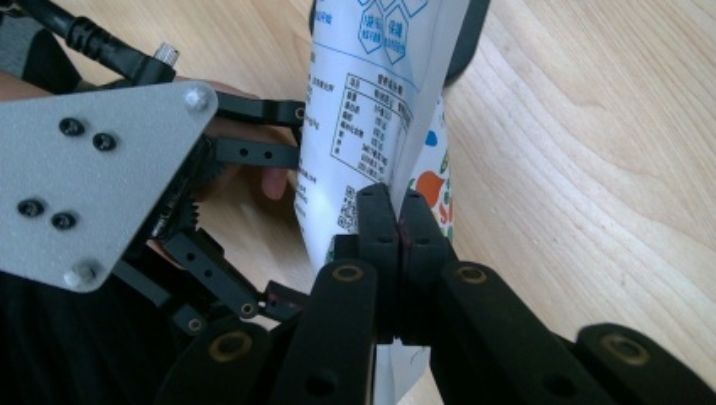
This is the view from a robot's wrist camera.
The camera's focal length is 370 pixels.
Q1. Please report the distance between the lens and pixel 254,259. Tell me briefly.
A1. I'd say 9.7 in.

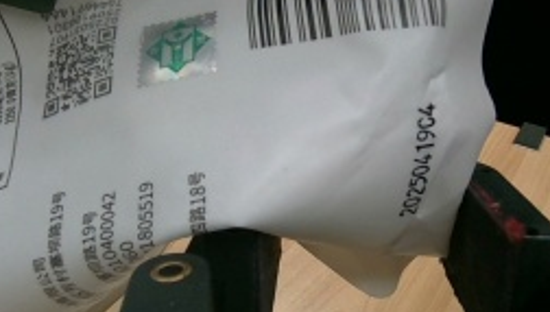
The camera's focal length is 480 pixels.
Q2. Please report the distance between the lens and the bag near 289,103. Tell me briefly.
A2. I'd say 2.7 in.

